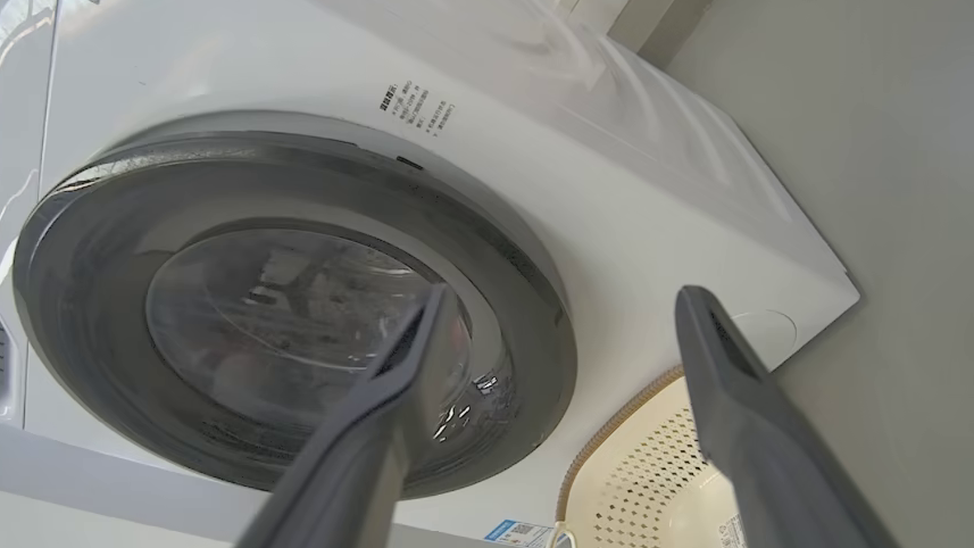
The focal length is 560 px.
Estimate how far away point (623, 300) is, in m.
0.527
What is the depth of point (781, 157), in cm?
78.5
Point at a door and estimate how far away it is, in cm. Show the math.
Pixel: (81, 258)
Edges: (16, 298), (571, 328)
Size in pixels = sqrt((571 - 16)**2 + (328 - 298)**2) = 556 px
Real size ~ 45.1 cm
Depth = focal length * real size / size in pixels = 560 * 45.1 / 556 = 45.4 cm
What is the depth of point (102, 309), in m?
0.465
